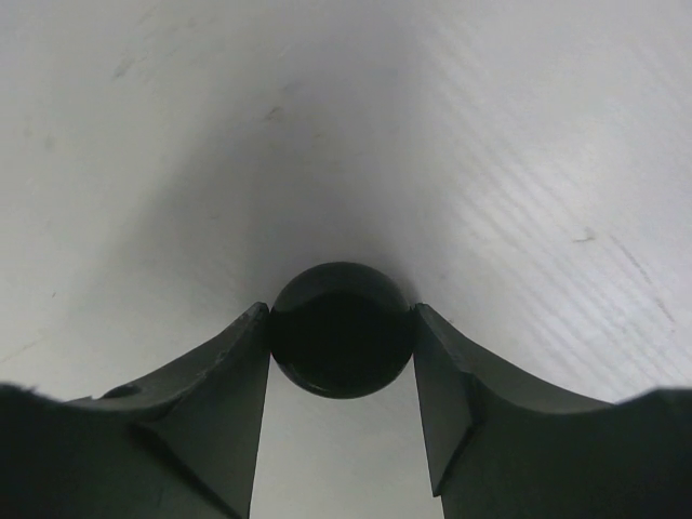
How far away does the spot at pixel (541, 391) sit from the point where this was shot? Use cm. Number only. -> 7.4
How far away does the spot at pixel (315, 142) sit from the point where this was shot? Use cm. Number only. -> 13.0
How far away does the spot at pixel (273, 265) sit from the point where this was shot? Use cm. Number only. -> 14.8
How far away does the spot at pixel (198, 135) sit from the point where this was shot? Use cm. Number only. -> 13.2
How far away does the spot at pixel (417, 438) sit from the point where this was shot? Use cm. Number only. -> 17.6
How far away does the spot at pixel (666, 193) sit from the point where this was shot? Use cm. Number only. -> 13.0
